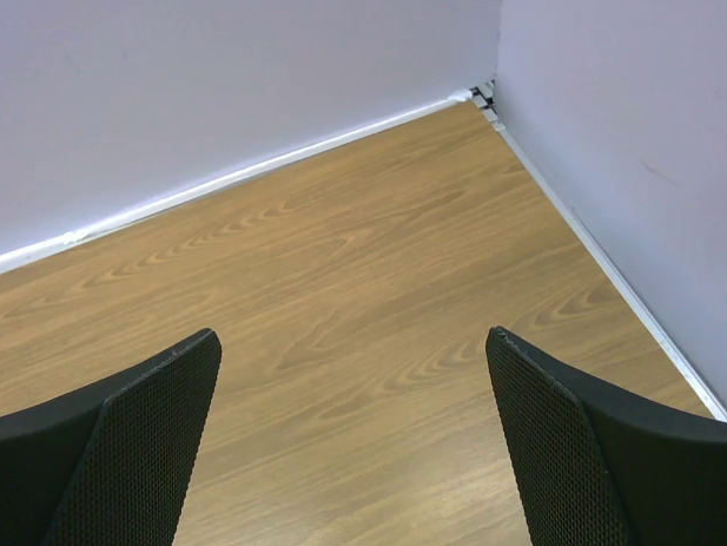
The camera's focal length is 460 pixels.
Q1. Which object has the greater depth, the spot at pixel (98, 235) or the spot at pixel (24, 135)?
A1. the spot at pixel (98, 235)

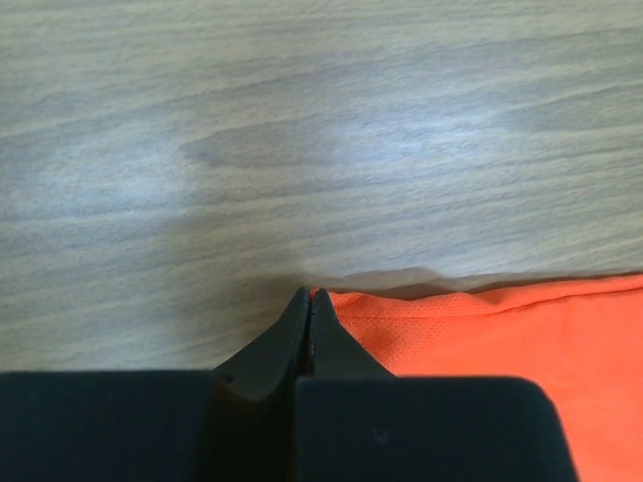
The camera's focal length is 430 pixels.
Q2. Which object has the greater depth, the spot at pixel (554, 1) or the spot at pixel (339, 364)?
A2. the spot at pixel (554, 1)

